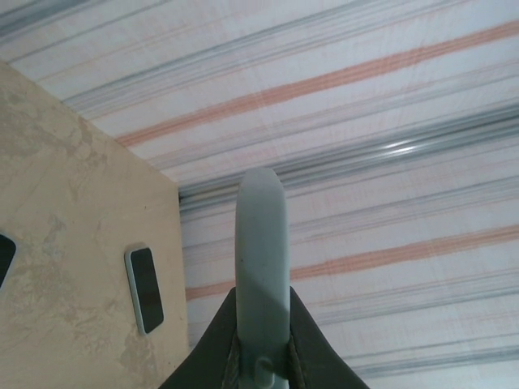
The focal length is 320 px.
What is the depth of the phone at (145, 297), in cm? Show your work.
Actual size ≈ 14.8 cm
Edge pixels: (136, 249), (152, 330)
Size in the image = sqrt((152 - 136)^2 + (330 - 249)^2) = 83 px
Depth = focal length * actual size / size in the image = 320 * 14.8 / 83 = 57.1 cm
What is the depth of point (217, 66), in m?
0.473
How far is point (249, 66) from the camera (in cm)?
48.3
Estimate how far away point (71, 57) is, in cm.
41.5
